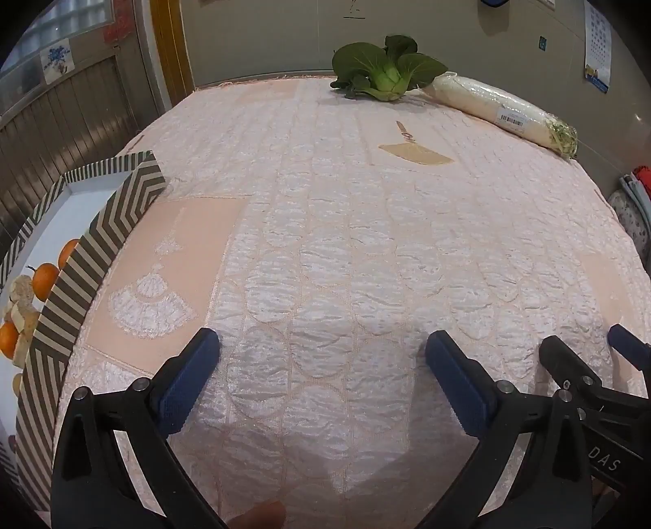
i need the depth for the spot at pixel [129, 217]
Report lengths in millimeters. approximately 149mm
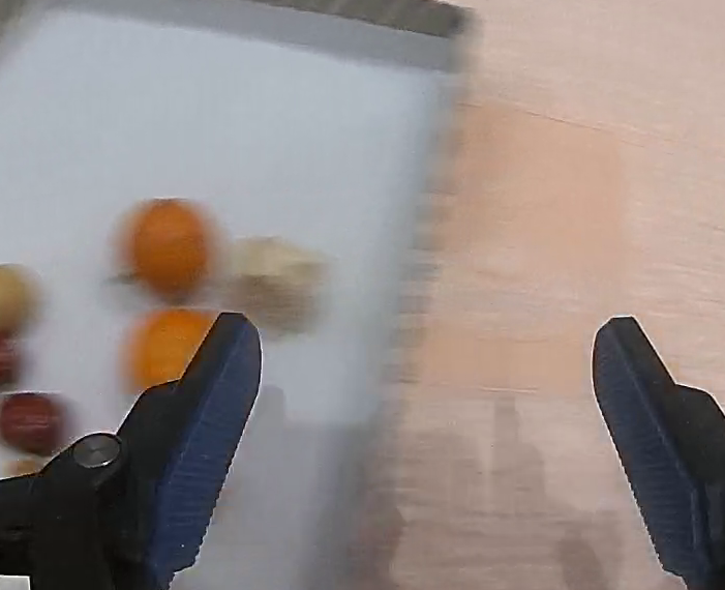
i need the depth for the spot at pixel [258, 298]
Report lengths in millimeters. approximately 201mm
